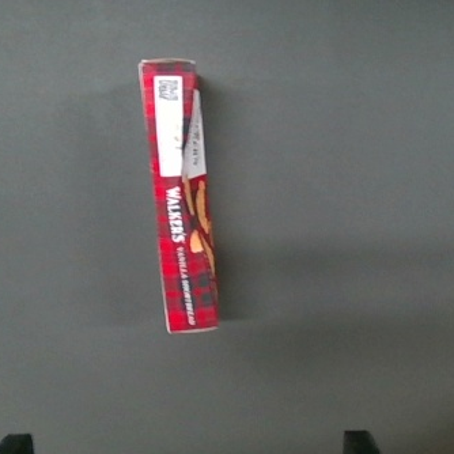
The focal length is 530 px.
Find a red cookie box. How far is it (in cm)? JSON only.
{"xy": [184, 199], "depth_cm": 41.0}
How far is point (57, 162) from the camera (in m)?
0.50
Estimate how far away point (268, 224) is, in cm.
51.1
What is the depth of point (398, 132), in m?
0.49
